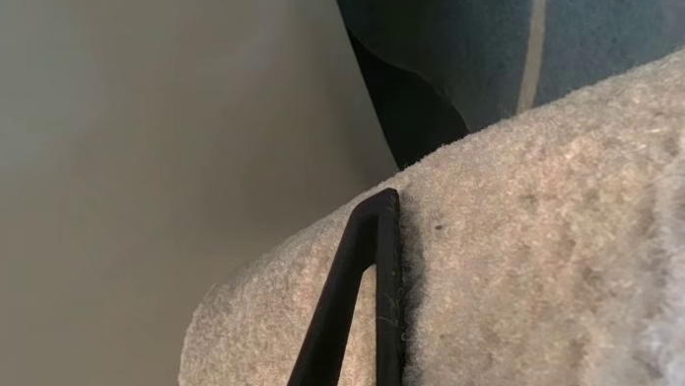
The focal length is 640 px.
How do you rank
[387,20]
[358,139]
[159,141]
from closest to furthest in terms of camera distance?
[159,141] → [358,139] → [387,20]

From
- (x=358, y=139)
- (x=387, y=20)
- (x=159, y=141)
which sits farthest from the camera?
(x=387, y=20)

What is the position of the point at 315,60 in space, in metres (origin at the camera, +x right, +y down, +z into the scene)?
(-0.011, -0.058, 0.287)

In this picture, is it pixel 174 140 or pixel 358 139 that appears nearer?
pixel 174 140

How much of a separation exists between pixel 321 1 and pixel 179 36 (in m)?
0.067

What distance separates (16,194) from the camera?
226 mm

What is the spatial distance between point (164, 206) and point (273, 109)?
0.205 feet

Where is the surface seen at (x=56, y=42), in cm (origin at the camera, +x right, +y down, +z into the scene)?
(-9.1, -4.8, 21.4)

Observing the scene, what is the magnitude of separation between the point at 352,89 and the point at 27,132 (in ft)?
0.481

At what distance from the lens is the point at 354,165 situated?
0.335 meters

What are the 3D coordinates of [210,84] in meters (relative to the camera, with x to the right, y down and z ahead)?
(-0.051, -0.042, 0.256)

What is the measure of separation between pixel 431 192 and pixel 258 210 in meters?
0.180

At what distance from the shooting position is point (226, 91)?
0.262m

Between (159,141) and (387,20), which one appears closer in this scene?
(159,141)

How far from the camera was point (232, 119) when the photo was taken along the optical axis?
0.888 ft

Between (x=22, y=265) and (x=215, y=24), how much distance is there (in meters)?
0.113

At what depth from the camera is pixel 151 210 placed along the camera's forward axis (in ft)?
0.864

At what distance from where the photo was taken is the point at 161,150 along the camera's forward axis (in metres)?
0.255

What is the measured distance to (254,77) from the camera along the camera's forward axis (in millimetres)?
269

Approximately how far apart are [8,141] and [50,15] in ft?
0.143

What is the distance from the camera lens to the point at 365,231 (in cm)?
13.1

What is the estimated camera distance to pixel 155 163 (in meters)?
0.255

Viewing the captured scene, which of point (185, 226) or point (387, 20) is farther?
point (387, 20)
